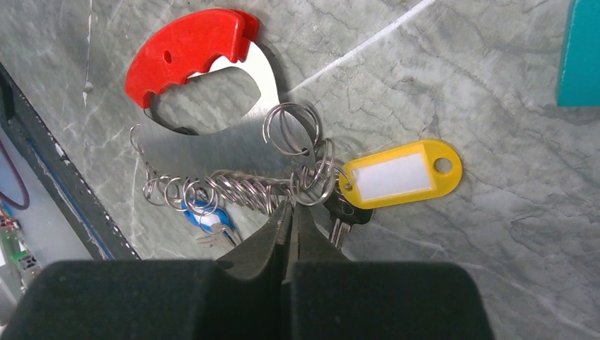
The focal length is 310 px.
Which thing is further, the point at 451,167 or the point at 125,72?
the point at 125,72

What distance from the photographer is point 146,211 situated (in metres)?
0.266

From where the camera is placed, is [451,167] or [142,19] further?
[142,19]

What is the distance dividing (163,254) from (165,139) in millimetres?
127

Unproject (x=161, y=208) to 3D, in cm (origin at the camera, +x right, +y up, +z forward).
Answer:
(-11.7, -3.2, 24.9)

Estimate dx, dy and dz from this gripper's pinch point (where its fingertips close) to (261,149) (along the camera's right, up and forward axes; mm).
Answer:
(-17, 29, 8)

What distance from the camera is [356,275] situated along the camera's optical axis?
1.27 inches

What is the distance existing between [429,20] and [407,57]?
1.3cm

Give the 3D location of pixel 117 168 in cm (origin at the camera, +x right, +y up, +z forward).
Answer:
(-16.8, 0.0, 27.2)

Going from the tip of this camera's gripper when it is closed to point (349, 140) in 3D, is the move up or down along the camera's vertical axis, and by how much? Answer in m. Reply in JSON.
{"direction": "up", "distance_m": 0.030}

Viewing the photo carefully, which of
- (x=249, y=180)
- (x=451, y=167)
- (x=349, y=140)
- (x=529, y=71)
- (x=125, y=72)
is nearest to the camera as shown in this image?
(x=529, y=71)

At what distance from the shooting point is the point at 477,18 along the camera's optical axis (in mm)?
91

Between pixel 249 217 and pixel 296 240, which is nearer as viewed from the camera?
pixel 296 240

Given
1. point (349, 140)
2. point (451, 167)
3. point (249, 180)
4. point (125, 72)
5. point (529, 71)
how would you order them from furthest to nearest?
1. point (125, 72)
2. point (249, 180)
3. point (349, 140)
4. point (451, 167)
5. point (529, 71)

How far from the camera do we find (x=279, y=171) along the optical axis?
156 mm

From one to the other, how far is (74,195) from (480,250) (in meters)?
0.420

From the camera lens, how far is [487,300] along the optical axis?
0.118 metres

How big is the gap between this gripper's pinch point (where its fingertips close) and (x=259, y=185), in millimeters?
26

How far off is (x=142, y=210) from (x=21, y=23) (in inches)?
8.54

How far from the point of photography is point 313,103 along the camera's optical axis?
0.133 m

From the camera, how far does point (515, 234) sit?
0.104 metres

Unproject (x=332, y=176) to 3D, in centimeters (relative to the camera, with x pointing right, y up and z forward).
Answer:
(1.2, -0.4, 13.7)

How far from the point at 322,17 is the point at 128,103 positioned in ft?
0.567

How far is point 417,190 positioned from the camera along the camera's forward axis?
11.6cm

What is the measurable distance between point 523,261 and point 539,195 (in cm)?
2.5

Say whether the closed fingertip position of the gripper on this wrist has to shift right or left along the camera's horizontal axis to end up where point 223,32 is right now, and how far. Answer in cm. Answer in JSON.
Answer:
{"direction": "left", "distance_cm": 3.0}

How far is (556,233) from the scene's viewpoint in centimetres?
9.7
